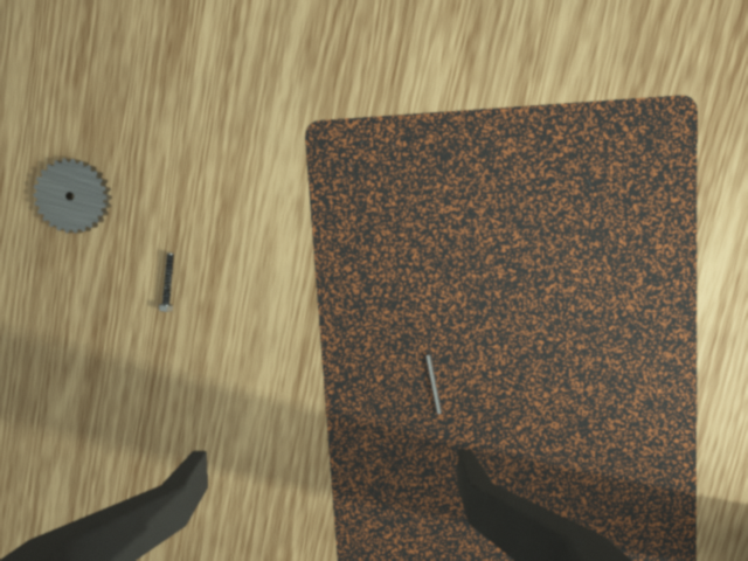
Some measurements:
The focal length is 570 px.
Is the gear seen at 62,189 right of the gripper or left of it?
left
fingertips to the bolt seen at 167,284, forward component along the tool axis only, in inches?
10.5
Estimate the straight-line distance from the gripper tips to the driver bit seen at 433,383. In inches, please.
10.9
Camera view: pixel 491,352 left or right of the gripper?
right
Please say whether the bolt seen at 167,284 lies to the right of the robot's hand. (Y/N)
N
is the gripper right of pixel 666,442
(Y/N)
N
